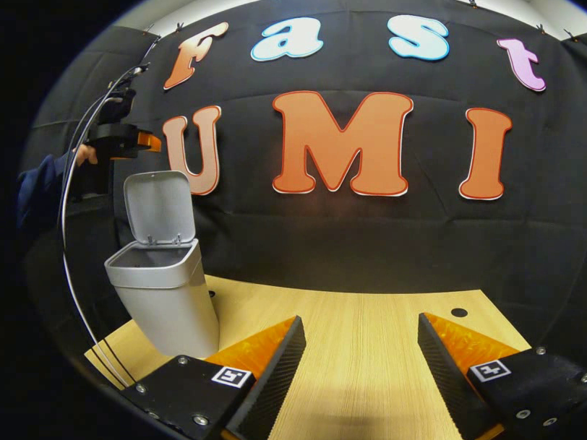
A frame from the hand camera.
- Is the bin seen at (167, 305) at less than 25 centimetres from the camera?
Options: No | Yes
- No
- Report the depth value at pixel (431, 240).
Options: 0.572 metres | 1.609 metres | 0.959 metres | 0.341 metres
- 0.572 metres
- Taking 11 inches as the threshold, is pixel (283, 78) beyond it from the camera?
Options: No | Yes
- Yes
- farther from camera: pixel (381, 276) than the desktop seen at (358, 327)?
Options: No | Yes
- Yes
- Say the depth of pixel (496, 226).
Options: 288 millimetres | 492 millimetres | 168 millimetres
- 492 millimetres
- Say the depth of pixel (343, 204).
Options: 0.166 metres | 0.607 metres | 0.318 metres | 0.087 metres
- 0.607 metres
